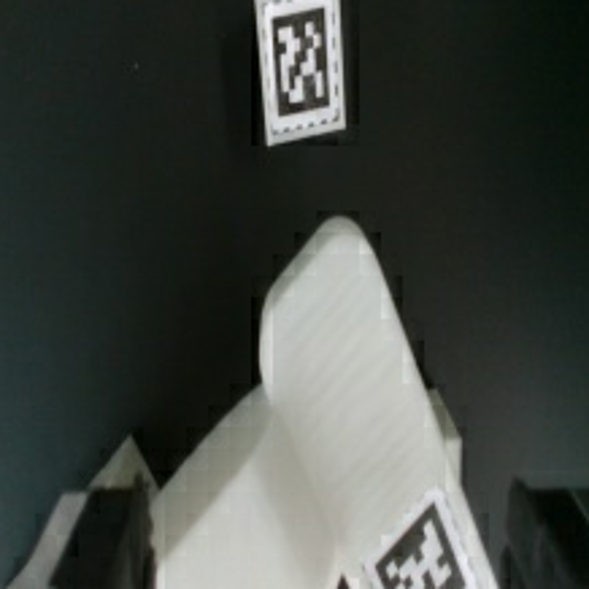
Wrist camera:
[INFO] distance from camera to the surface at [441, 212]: 0.199 m.
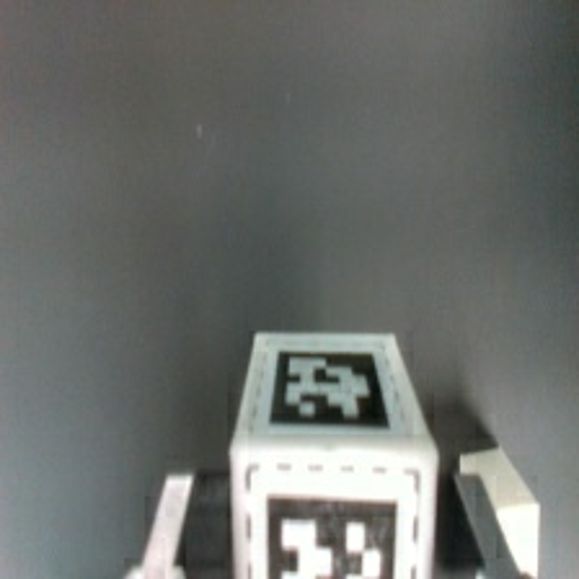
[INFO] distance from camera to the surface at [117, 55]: 0.168 m.
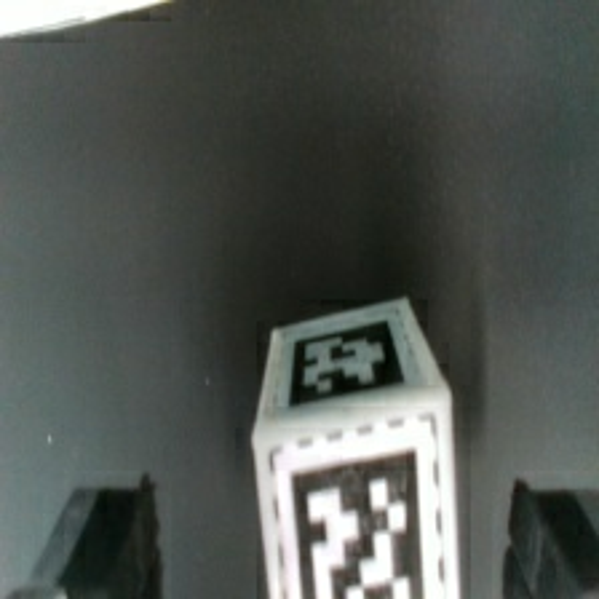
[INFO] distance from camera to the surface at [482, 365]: 0.096 m.
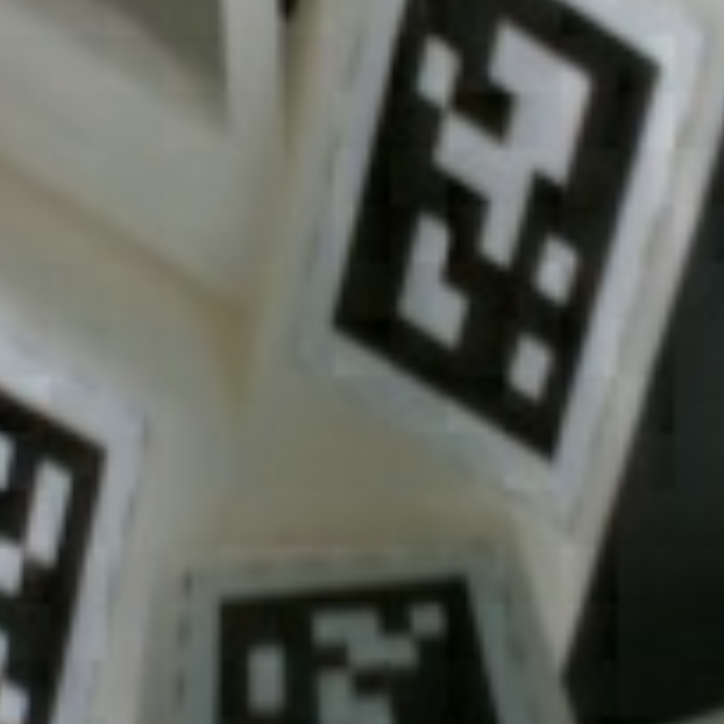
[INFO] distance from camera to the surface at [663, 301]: 0.091 m.
